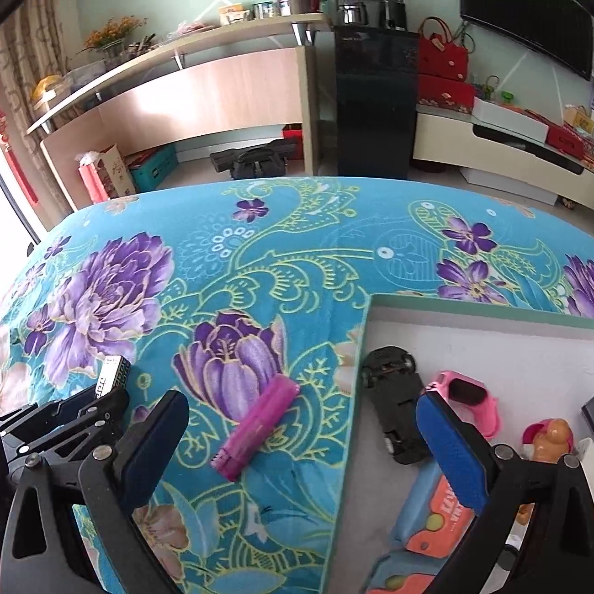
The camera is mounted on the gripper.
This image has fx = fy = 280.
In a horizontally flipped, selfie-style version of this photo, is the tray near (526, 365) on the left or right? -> left
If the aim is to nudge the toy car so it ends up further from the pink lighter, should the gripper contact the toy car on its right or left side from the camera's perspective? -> left
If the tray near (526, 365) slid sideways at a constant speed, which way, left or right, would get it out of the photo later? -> left
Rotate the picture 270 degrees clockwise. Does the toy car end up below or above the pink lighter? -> above
